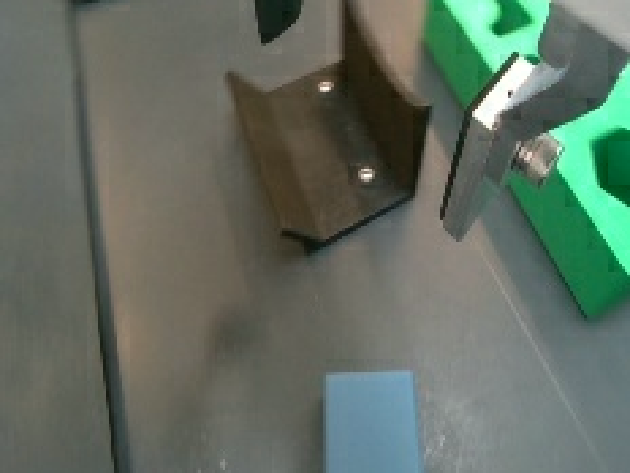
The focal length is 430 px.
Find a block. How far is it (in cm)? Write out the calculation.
Location: (373, 433)
Edge pixels: (327, 452), (419, 452)
Apparent size = 419 - 327 = 92 px
Real size ≈ 4.7 cm
Distance = focal length · real size / apparent size = 430 · 4.7 / 92 = 22.0 cm
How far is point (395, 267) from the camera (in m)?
0.294
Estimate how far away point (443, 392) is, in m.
0.256
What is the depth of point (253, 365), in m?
0.264
